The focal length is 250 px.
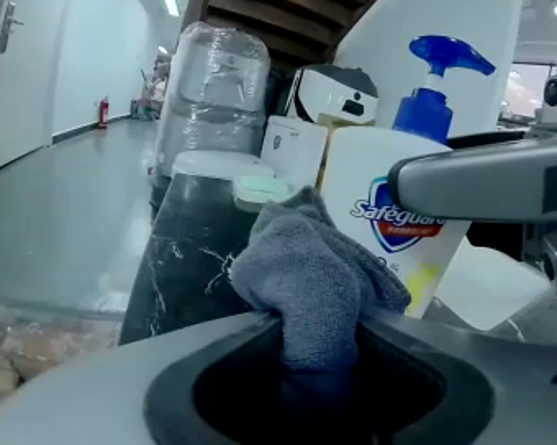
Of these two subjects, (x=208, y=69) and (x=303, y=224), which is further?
(x=208, y=69)

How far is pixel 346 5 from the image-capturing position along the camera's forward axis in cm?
154.4

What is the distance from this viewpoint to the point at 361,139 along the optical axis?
0.118m

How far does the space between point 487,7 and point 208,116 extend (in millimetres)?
1635

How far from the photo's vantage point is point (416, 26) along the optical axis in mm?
1179

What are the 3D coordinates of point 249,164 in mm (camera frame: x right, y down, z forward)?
(-127, -250, 1053)

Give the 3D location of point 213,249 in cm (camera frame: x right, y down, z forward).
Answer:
(-6.5, 2.8, 25.0)

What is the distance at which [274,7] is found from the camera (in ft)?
5.358

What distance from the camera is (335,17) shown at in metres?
1.599

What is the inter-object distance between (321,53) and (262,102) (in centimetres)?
134.3

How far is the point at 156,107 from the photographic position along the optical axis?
4.546 m

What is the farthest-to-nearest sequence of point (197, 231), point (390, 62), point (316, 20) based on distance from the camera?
1. point (316, 20)
2. point (390, 62)
3. point (197, 231)

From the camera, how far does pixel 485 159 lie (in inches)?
2.71

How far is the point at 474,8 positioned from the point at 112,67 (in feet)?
13.973

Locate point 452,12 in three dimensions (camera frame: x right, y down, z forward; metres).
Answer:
(0.994, -1.224, 0.915)

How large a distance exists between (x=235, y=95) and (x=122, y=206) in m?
0.951

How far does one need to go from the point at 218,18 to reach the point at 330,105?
1437 millimetres

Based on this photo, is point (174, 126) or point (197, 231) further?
point (174, 126)

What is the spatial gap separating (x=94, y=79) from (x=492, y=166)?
3842 mm

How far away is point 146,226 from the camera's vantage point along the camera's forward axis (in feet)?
4.211

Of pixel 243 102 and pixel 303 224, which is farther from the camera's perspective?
pixel 243 102

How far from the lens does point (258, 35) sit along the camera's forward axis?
6.166 feet

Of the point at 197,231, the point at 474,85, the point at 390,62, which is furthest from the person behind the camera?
the point at 390,62
